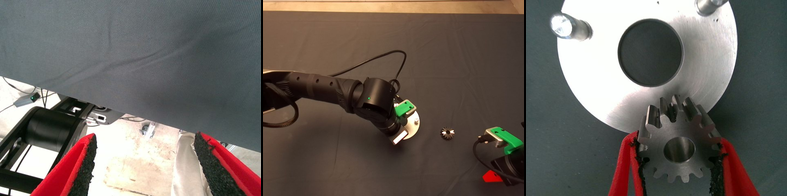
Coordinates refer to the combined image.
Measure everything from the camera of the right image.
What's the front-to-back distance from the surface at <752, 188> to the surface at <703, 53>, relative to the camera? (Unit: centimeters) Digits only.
6.1
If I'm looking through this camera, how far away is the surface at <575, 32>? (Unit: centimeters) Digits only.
9.2
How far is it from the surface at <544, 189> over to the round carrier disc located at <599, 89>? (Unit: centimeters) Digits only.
11.9
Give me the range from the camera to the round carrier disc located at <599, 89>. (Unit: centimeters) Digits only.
12.4
